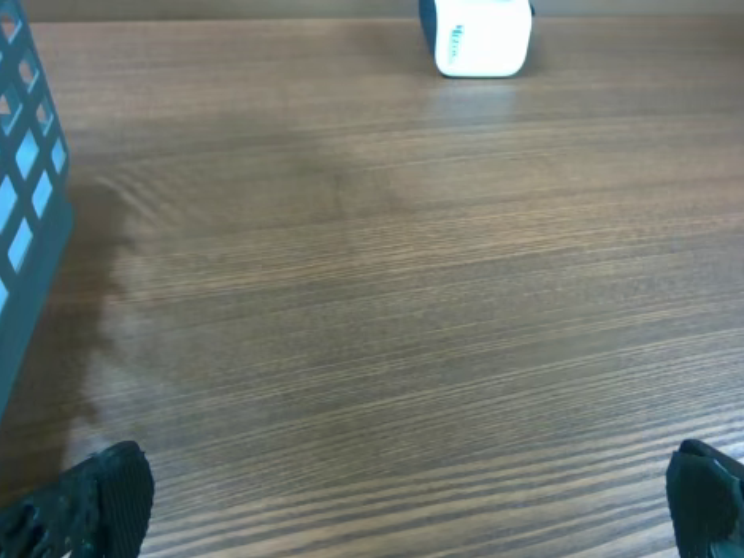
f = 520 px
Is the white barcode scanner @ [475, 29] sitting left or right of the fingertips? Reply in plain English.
The lateral correction needed for the white barcode scanner @ [475, 29] is to the right.
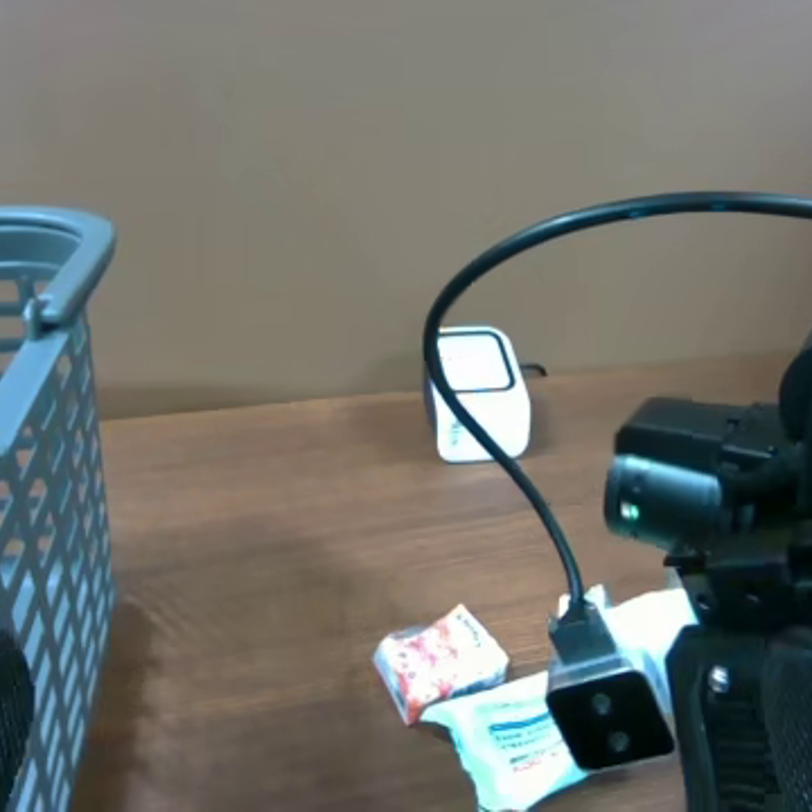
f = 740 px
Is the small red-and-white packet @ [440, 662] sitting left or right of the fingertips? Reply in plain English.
The lateral correction needed for the small red-and-white packet @ [440, 662] is to the right.
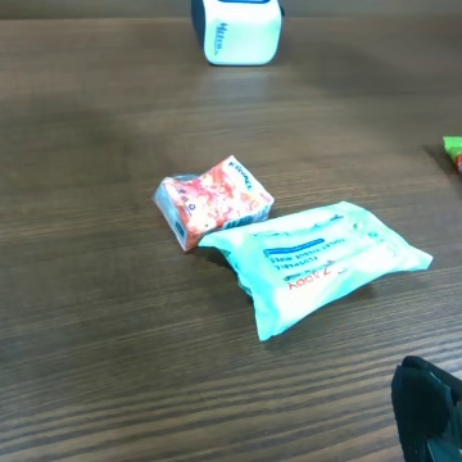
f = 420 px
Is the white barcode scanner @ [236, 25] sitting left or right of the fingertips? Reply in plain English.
The lateral correction needed for the white barcode scanner @ [236, 25] is to the right.
